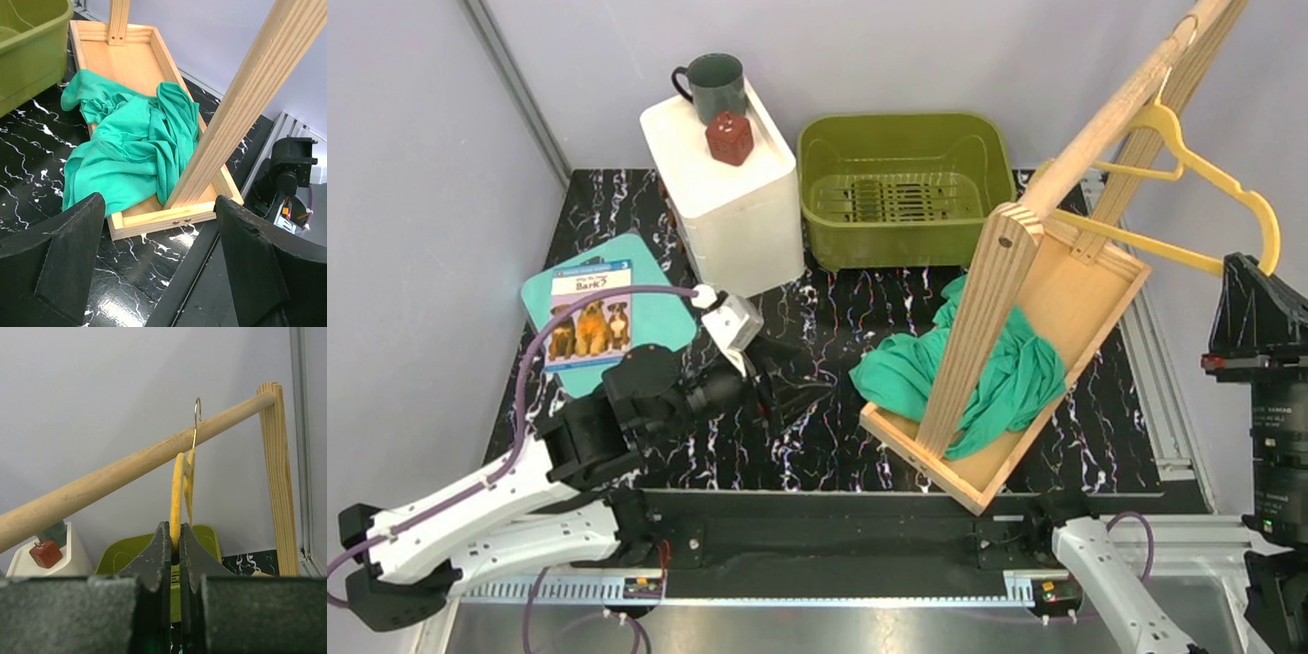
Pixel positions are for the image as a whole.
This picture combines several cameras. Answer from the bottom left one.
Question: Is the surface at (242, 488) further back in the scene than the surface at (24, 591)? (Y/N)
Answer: Y

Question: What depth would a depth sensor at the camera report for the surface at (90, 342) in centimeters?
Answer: 72.5

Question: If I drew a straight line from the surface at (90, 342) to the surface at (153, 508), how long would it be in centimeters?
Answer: 52.5

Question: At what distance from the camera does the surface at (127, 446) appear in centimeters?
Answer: 83.8

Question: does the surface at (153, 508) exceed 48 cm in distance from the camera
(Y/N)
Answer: Y

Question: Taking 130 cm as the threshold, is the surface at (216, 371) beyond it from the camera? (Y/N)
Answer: N

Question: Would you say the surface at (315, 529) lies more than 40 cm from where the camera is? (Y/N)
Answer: Y

